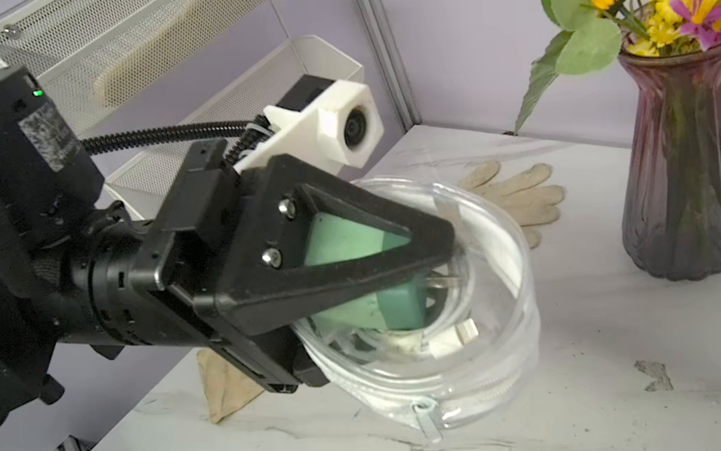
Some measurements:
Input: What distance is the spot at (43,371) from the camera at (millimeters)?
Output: 219 mm
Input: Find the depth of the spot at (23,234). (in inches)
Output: 7.6 in
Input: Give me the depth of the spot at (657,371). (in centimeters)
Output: 37.0 cm
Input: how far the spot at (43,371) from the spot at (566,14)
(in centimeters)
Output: 36.4 cm
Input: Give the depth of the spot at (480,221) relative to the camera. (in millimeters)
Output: 168 mm
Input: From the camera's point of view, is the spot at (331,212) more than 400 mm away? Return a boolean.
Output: False
